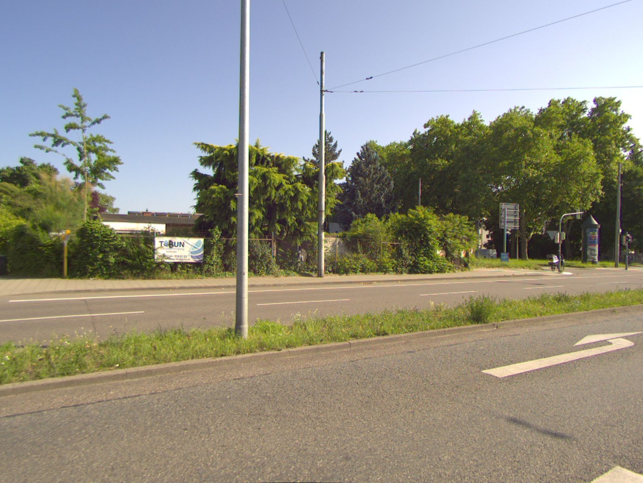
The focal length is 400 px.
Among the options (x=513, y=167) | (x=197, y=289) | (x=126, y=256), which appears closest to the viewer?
(x=197, y=289)

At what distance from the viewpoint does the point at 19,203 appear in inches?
1246

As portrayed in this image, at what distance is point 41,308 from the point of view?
8.90 metres

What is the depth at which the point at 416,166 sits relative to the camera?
61087 millimetres

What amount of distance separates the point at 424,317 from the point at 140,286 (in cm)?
1062

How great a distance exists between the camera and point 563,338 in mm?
6883

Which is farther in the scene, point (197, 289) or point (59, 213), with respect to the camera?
point (59, 213)

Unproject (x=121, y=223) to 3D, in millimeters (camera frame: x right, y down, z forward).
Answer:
(-13631, -1157, 26323)

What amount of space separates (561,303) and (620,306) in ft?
6.35

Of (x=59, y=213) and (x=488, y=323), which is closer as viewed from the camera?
(x=488, y=323)

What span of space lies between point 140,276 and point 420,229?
53.0 feet

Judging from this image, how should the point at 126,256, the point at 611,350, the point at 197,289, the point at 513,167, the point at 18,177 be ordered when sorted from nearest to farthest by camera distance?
the point at 611,350 → the point at 197,289 → the point at 126,256 → the point at 18,177 → the point at 513,167

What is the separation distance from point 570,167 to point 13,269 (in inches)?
2060

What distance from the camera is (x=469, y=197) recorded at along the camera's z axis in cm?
4821

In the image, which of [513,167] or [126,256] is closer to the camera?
[126,256]

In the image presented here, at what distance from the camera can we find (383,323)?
6.84 meters

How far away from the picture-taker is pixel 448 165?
189 feet

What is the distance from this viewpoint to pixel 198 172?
1966 centimetres

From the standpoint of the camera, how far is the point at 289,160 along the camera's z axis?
19.0m

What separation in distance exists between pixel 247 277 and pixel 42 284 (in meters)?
7.75

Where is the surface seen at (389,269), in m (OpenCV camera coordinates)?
(3.93, 1.57, 23.31)

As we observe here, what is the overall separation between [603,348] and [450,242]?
2079 centimetres

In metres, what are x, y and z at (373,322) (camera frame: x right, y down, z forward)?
(0.90, 1.36, 6.98)
